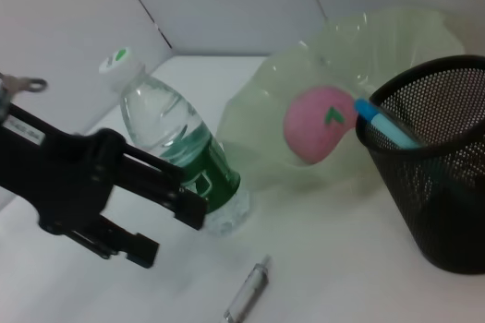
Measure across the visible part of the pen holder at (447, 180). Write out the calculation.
Physical size ≈ 12.2 cm
Edge pixels: (426, 62), (426, 258)
Apparent size = 258 − 62 = 196 px
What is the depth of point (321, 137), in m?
0.458
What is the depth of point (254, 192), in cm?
52.2
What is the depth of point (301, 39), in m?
0.653
